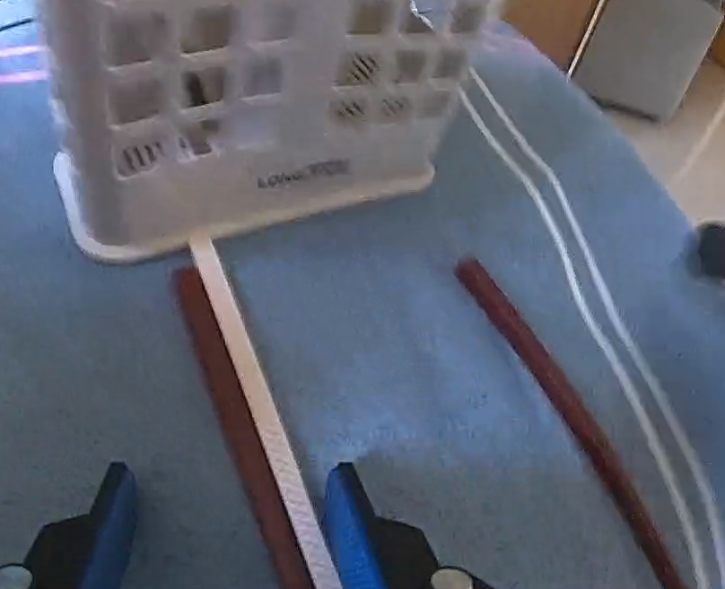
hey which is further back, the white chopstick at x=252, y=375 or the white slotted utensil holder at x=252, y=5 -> the white chopstick
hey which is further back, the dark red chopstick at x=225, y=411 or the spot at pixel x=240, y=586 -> the dark red chopstick at x=225, y=411
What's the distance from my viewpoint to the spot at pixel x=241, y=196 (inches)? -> 6.3 inches
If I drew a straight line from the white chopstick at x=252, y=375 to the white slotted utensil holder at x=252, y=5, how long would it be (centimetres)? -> 8.9 centimetres
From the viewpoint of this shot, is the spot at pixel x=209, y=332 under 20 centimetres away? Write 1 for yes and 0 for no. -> 1
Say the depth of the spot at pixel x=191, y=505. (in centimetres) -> 11.1 centimetres
